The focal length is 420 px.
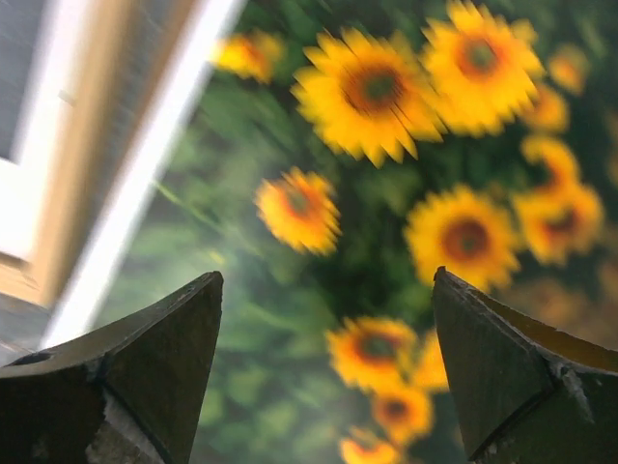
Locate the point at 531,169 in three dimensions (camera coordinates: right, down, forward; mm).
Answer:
(115, -32, 209)

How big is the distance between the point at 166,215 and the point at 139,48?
0.295 ft

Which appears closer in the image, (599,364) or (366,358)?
(599,364)

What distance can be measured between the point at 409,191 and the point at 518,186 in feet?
0.18

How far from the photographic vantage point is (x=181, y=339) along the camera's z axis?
0.357ft

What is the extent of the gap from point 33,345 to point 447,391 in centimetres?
23.6

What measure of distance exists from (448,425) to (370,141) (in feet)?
0.52

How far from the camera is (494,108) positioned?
0.21 m

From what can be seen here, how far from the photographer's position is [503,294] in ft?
0.70

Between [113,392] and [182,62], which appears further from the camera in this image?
[182,62]

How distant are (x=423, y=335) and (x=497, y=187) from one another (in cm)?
8.7

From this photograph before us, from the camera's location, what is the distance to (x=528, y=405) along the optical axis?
0.07 meters

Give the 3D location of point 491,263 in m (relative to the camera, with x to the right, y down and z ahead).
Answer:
(0.096, 0.016, 0.214)

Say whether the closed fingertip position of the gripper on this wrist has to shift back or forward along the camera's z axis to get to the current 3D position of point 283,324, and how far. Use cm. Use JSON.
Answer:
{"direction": "forward", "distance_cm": 7.9}

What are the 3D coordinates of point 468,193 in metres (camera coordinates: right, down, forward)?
(0.083, -0.020, 0.213)

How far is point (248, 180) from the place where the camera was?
0.737 ft

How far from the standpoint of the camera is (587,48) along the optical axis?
202 mm

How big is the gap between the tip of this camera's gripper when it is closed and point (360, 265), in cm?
7.5

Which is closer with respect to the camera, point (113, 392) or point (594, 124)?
point (113, 392)

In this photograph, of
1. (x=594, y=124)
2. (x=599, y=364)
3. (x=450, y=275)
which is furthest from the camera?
(x=594, y=124)

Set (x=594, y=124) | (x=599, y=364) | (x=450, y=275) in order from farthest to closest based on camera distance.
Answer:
(x=594, y=124)
(x=450, y=275)
(x=599, y=364)

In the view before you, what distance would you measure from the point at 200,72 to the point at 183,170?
5.3 cm

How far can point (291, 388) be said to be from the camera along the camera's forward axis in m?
0.23

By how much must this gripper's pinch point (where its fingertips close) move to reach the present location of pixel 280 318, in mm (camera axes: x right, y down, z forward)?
(-22, 30, 79)

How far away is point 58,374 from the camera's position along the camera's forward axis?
0.06 meters

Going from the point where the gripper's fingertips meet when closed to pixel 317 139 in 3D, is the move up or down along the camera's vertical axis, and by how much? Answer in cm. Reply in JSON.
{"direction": "up", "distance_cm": 6.6}

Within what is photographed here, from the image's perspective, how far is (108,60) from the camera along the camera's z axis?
0.736 ft
